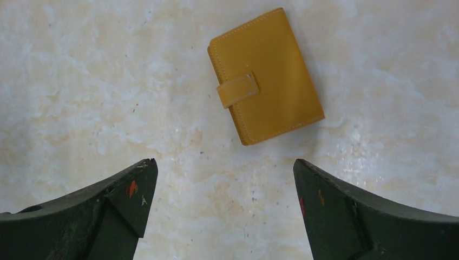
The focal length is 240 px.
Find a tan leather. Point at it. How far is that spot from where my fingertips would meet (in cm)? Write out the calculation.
Where the fingertips would meet: at (223, 164), depth ≈ 14.9 cm
Tan leather: at (267, 91), depth ≈ 20.6 cm
Forward = object depth − fingertip depth = 20.6 − 14.9 = 5.7 cm
Right of the fingertips ≈ 3.7 cm
Down from the fingertips ≈ -5.5 cm
Distance = √(forward² + right² + down²) = √(5.7² + 3.7² + (-5.5)²) = 8.7 cm
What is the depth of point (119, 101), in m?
0.280
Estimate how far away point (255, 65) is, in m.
0.207
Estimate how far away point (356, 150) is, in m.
0.208
